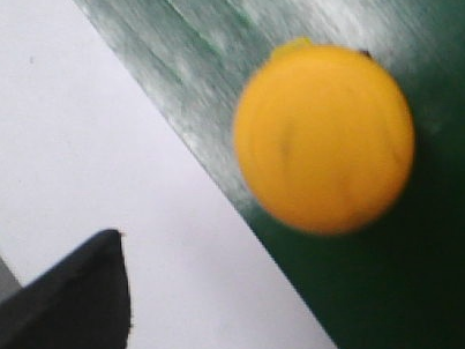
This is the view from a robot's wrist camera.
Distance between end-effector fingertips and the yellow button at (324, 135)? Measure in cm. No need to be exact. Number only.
3
